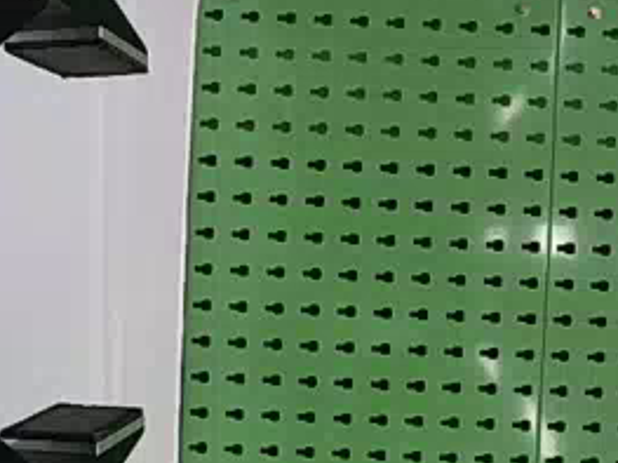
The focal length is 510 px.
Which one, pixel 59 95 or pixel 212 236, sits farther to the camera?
pixel 212 236

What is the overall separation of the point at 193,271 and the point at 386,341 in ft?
0.924

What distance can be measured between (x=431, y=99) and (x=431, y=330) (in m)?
0.320

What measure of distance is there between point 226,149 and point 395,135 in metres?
0.233

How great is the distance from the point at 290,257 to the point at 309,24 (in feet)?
1.047

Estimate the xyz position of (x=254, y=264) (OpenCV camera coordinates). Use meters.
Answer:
(-0.071, 0.045, 0.713)

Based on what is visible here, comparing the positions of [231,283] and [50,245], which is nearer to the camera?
[50,245]

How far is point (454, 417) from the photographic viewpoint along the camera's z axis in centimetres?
67.7

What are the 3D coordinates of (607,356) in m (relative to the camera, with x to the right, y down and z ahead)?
(0.411, 0.172, 0.646)

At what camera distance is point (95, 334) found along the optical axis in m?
0.674

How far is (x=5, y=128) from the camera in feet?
1.963

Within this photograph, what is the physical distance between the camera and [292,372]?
70.7 cm

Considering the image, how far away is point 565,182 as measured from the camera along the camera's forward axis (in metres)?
0.653

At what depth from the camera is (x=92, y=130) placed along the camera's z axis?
672mm

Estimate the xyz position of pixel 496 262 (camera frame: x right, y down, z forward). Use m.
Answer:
(0.258, 0.042, 0.667)

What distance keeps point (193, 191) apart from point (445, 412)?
46.1 centimetres

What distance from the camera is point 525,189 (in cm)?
66.1

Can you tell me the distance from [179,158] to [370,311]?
33.1cm

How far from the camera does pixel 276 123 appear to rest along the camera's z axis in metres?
0.707

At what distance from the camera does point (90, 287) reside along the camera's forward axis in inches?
26.44
